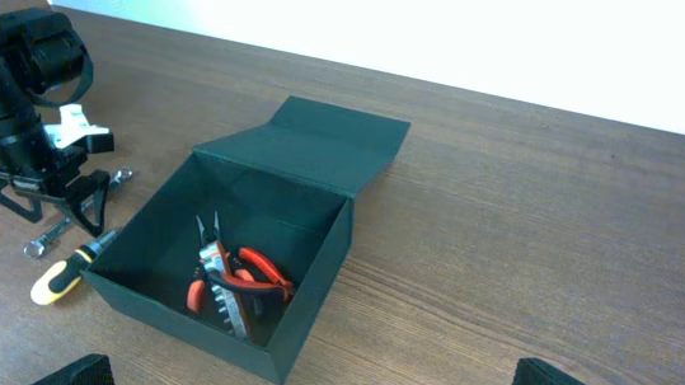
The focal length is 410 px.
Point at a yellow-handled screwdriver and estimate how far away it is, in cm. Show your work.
Pixel: (59, 280)
Endpoints: (36, 303), (109, 230)
Size in pixels = sqrt((109 - 36)**2 + (303 - 230)**2) = 103 px
Actual size ~ 11.1 cm
Depth = focal length * actual size / size in pixels = 410 * 11.1 / 103 = 44.2 cm
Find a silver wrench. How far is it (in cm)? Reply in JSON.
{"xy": [37, 248], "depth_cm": 49.5}
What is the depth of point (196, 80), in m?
0.720
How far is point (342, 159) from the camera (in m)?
0.530
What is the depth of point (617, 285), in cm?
43.3
